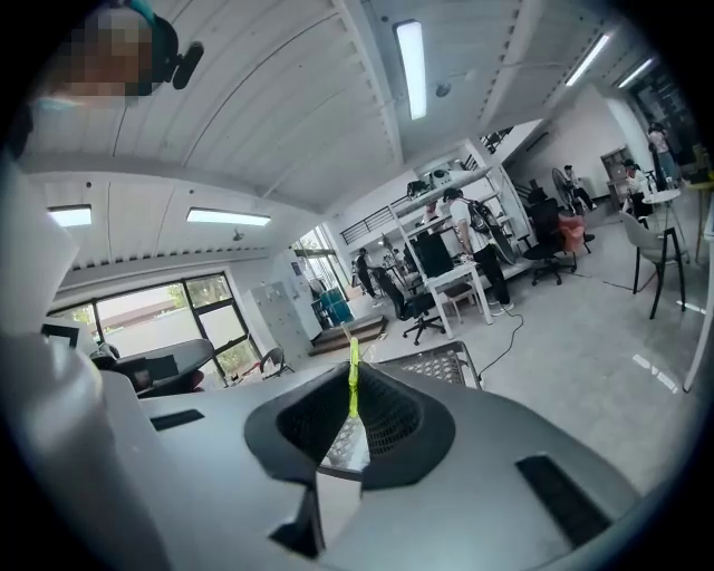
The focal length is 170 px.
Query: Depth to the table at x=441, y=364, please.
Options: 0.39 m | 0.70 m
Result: 0.70 m
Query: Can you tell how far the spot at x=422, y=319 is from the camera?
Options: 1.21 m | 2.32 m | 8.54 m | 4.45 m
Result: 2.32 m
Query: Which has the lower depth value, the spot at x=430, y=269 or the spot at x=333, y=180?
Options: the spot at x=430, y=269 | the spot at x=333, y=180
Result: the spot at x=430, y=269
